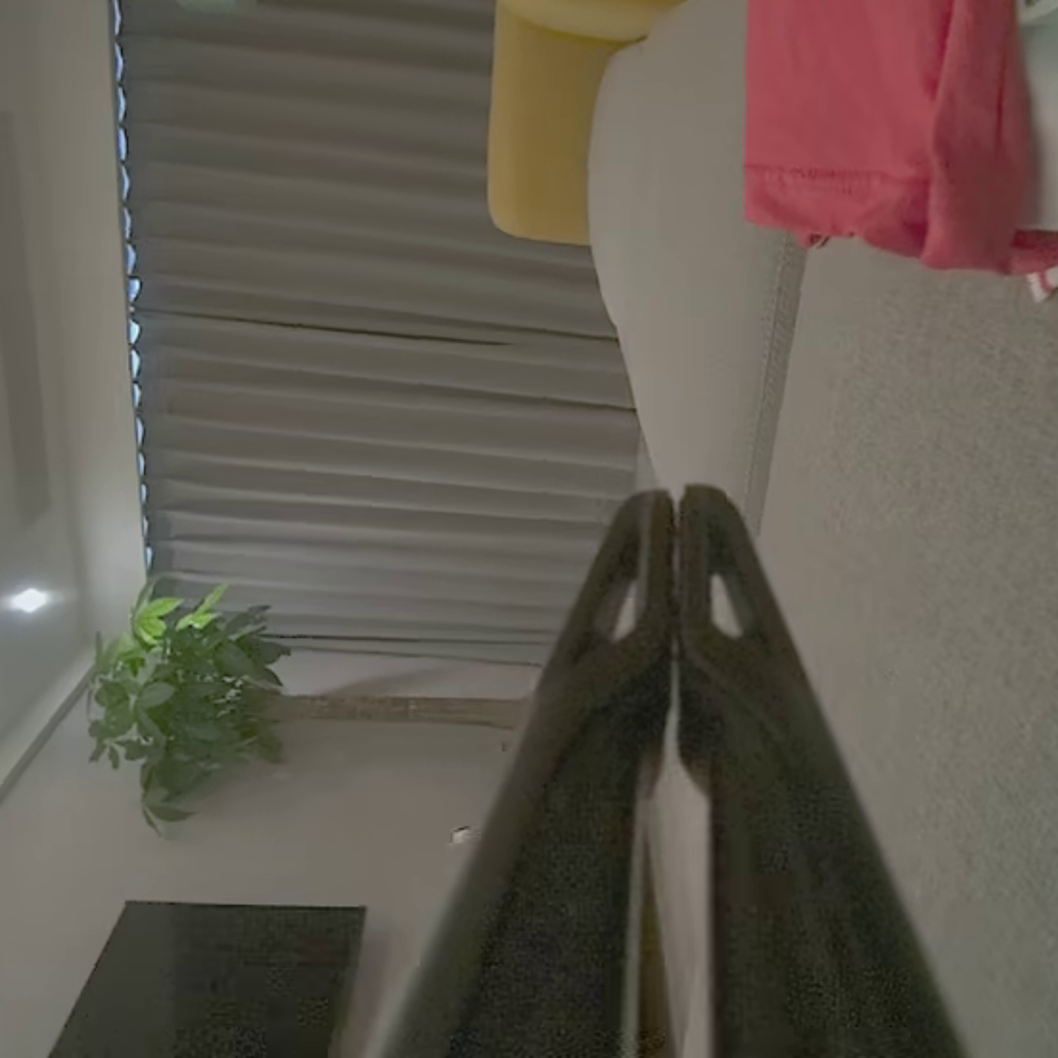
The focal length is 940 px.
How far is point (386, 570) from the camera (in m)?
4.276
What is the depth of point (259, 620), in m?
3.510
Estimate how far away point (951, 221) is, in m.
0.182
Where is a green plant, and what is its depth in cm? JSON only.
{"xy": [183, 667], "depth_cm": 345.3}
